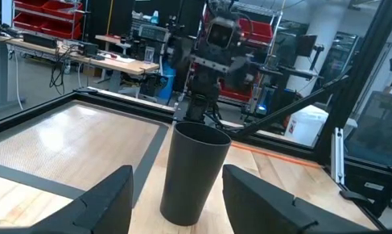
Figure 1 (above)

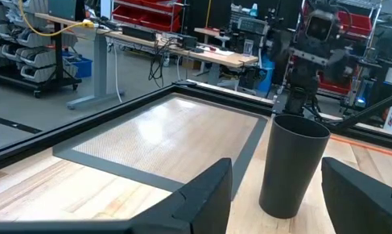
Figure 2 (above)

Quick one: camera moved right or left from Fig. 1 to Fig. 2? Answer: left
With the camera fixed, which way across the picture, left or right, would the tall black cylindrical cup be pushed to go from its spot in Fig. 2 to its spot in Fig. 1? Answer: left
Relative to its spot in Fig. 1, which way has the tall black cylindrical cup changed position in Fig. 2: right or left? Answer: right
